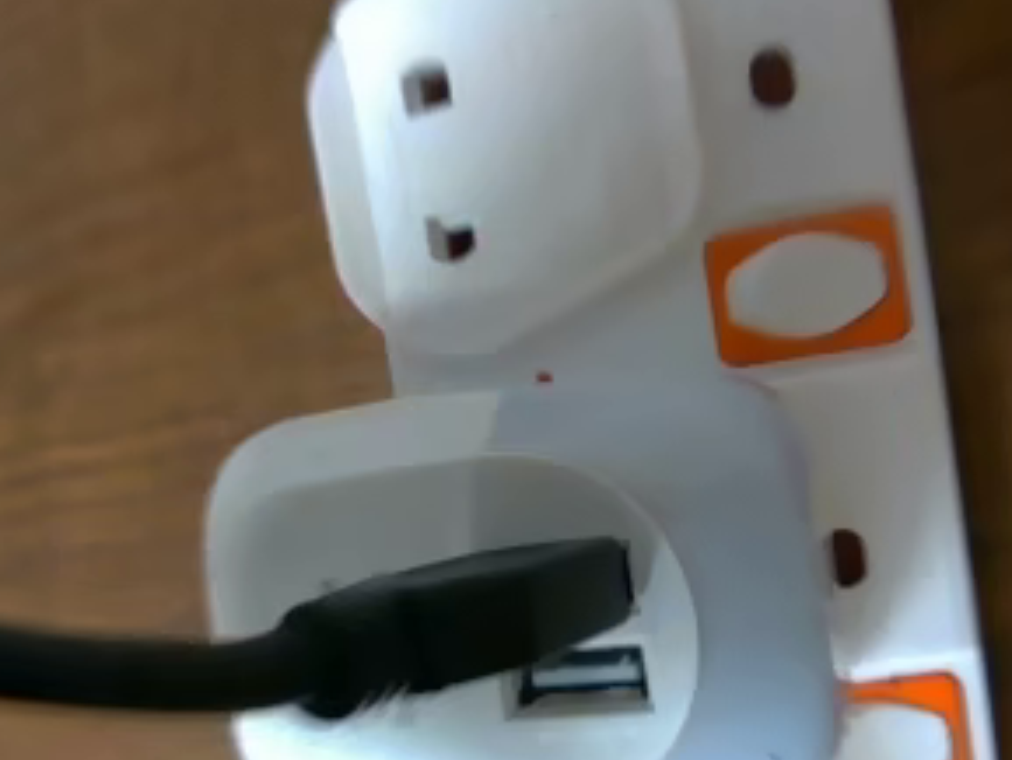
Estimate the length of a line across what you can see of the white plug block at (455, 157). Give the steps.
Physical size ≈ 4.6 cm
Opposite edges: (324, 177), (691, 123)
Size in the image = √((691 - 324)² + (177 - 123)²) = 371 px
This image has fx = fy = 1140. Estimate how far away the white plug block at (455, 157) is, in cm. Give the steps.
Distance from the camera = focal length × physical size / size in the image = 1140 × 4.6 / 371 = 14.1 cm
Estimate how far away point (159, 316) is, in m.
0.192
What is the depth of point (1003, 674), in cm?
14.7
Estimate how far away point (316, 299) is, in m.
0.180
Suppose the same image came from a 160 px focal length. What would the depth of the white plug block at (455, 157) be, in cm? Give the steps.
Distance from the camera = focal length × physical size / size in the image = 160 × 4.6 / 371 = 2.0 cm
